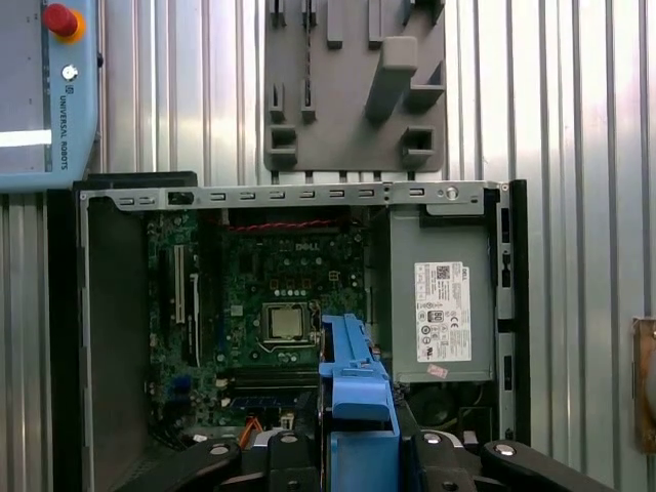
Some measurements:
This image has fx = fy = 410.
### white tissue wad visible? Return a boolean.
False

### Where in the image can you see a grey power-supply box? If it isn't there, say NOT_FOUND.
column 436, row 309

